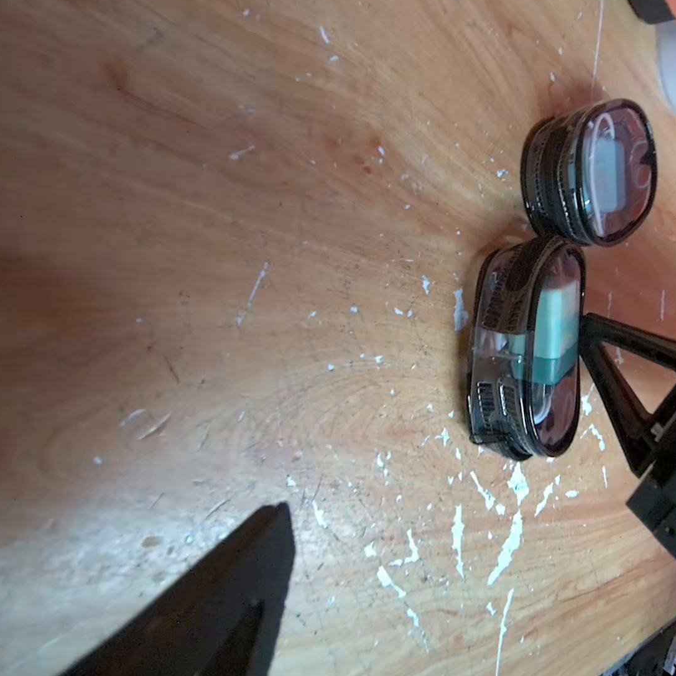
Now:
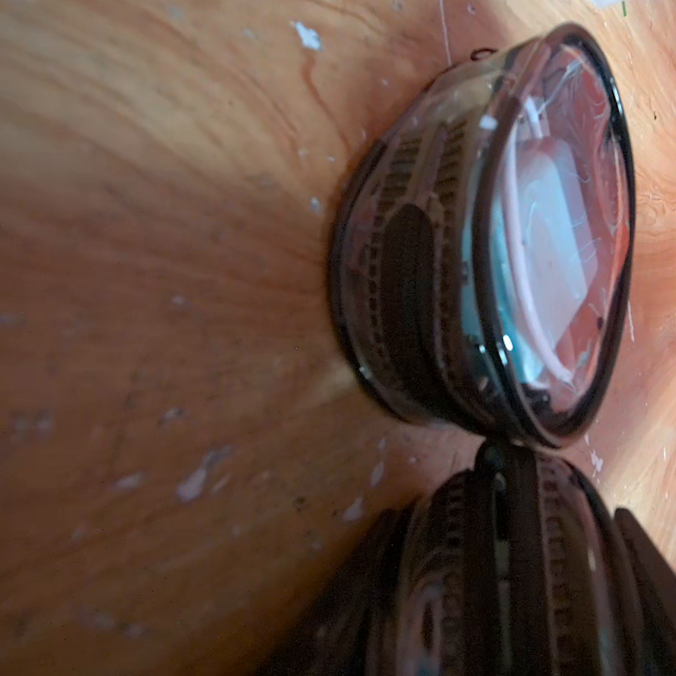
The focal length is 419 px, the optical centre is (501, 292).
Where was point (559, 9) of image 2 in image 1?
[645, 104]
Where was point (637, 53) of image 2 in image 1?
out of view
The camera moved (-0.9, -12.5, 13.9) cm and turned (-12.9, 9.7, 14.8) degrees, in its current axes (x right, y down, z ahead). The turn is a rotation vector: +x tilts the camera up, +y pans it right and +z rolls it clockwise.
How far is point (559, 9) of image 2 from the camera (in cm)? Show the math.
In image 1: (645, 104)
Lens distortion: small, but non-square pixels can throw off triangulation
Depth ≈ 15.6 cm
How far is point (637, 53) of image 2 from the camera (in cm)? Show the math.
In image 1: out of view, so can't triangulate
Depth ≈ 24.5 cm
